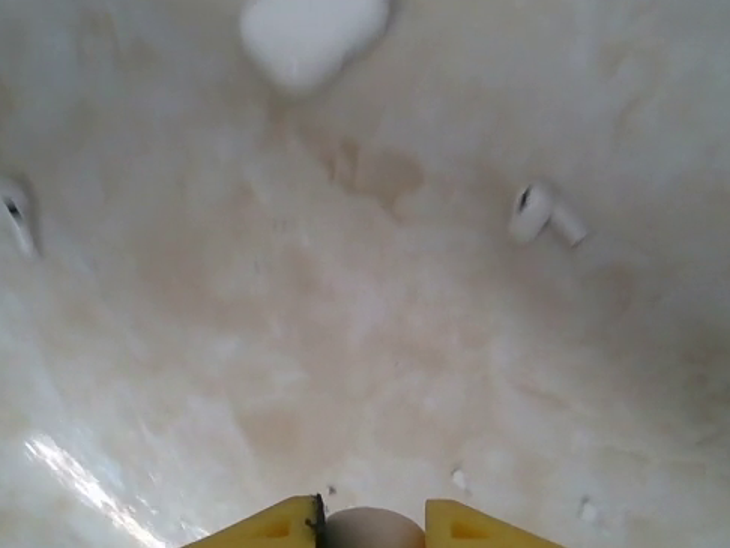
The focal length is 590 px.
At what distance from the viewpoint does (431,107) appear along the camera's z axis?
0.26 metres

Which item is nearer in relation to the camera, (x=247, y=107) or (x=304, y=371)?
(x=304, y=371)

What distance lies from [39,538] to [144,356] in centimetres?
8.6

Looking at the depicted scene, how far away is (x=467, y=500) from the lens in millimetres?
227

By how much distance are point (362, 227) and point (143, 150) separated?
103mm

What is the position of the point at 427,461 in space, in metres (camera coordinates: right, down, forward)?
(0.025, 0.075, 0.231)

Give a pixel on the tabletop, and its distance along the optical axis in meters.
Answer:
(341, 332), 0.242 meters

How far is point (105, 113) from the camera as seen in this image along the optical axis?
0.873 feet

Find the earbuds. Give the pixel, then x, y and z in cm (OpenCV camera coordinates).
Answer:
(545, 215), at (7.1, -2.3, 23.3)

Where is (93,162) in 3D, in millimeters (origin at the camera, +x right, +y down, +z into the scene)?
(-119, -49, 263)

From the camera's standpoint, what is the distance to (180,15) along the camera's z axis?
0.888 feet

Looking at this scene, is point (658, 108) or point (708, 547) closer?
point (708, 547)

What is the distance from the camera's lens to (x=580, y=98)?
25.0 cm

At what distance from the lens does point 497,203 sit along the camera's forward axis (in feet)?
0.81

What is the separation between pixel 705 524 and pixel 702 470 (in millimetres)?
20

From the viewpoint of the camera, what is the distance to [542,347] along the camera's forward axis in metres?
0.23

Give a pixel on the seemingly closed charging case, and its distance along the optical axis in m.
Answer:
[313, 14], 0.245 m

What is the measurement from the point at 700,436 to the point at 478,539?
193mm

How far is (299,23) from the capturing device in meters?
0.24
